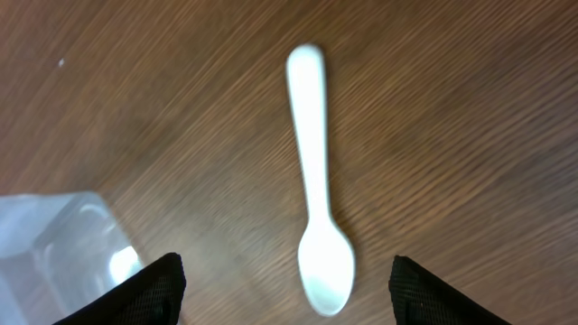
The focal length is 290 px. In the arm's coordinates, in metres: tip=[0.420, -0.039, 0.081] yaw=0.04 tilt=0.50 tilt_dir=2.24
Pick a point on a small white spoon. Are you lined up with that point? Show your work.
Small white spoon: at (326, 257)
Spot straight below the gripper: (331, 214)
Gap right in the picture ≈ -0.002 m
Gap up in the picture ≈ -0.027 m
Picture right, in the arm's axes = (cos(yaw), sin(yaw)) = (cos(0.04), sin(0.04)) = (0.999, 0.040)
Picture up, in the arm's axes = (-sin(yaw), cos(yaw)) = (-0.040, 0.999)
Move = gap right × picture right + gap up × picture up = -0.002 × (0.999, 0.040) + (-0.027) × (-0.040, 0.999) = (-0.001, -0.027) m
New position = tip + move = (0.420, -0.039) + (-0.001, -0.027) = (0.419, -0.066) m
Length of the move = √((-0.001)² + (-0.027)²) = 0.027 m
Lined up (within 0.02 m)? 0.027 ≥ 0.02, so no
